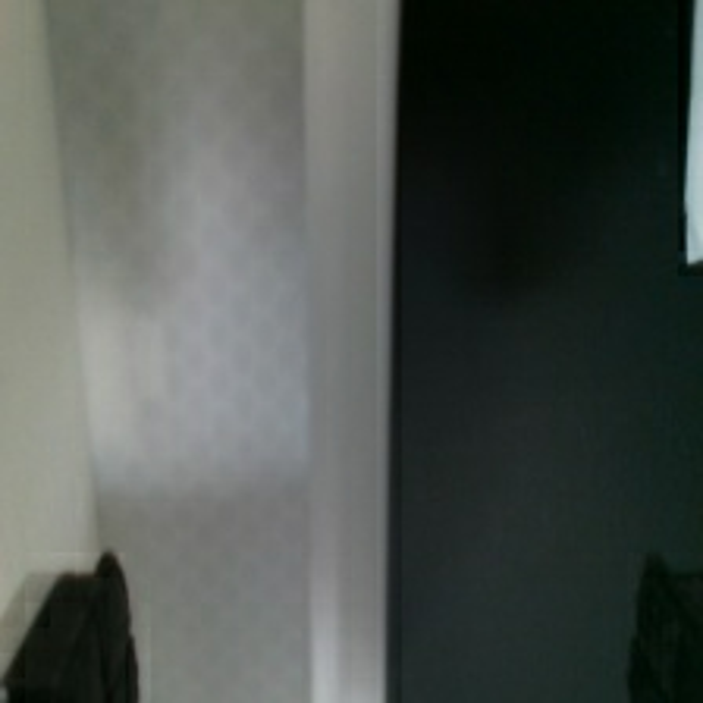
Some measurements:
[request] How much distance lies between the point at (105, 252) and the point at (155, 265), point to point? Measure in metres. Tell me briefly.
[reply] Roughly 0.01 m.
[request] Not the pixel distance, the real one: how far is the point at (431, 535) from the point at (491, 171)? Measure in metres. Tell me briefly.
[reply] Somewhere around 0.06 m.
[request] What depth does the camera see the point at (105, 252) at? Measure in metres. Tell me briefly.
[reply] Roughly 0.12 m from the viewpoint.
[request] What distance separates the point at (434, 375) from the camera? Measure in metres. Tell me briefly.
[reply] About 0.12 m from the camera.
